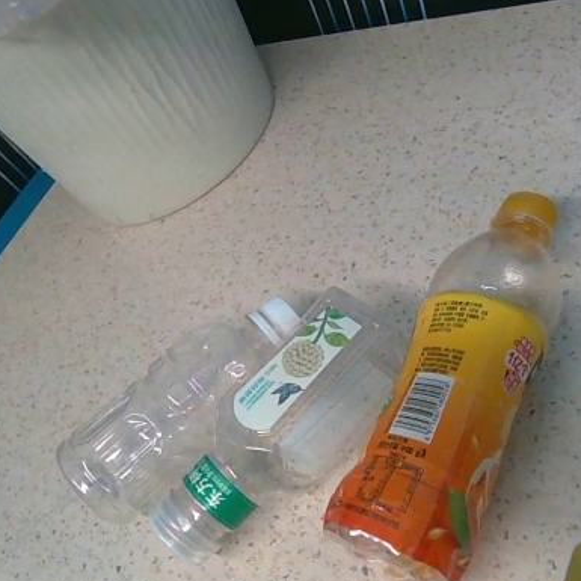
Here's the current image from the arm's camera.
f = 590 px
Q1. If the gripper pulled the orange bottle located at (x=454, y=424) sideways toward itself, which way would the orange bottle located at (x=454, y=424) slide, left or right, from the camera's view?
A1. Left.

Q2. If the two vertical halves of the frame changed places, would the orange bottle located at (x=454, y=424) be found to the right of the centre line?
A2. No.

